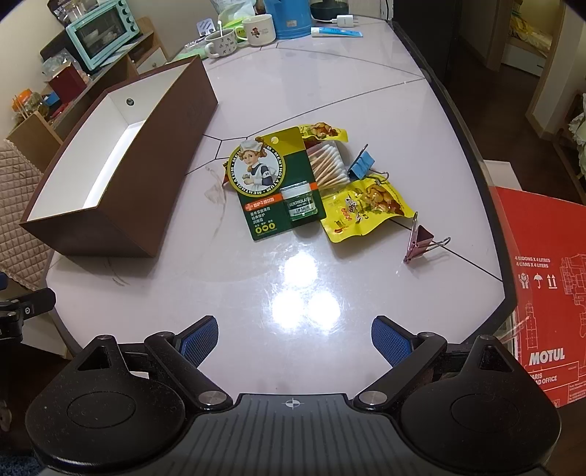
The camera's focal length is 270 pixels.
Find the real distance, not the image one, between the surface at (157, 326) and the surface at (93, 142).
415 millimeters
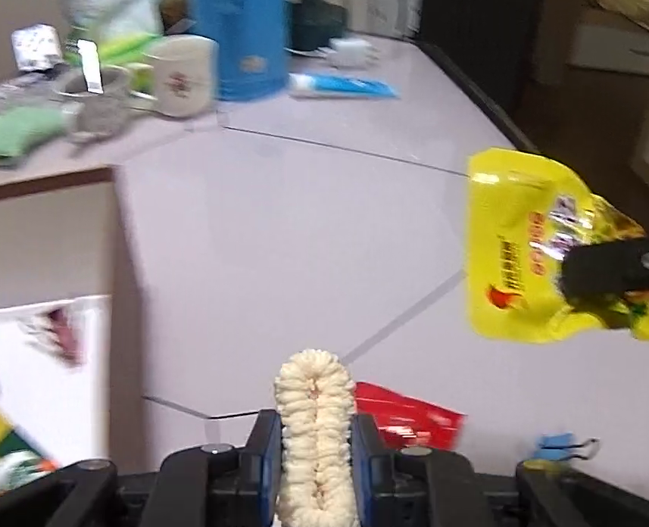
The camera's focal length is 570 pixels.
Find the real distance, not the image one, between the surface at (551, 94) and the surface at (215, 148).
2558 millimeters
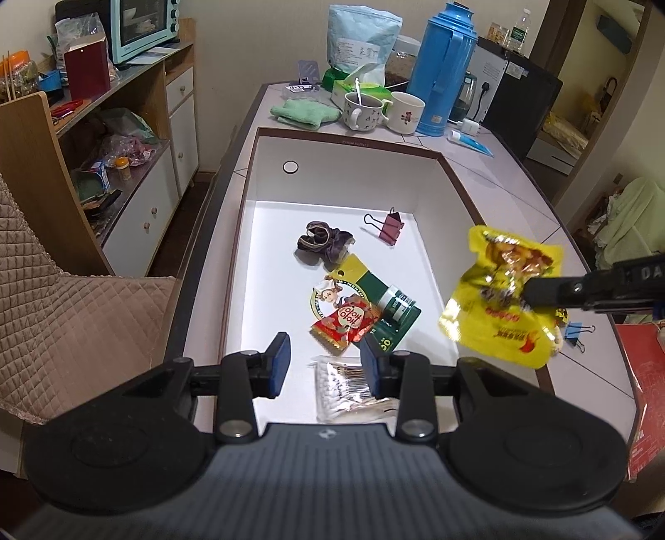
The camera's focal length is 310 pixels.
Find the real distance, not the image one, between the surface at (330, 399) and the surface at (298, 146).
291 millimeters
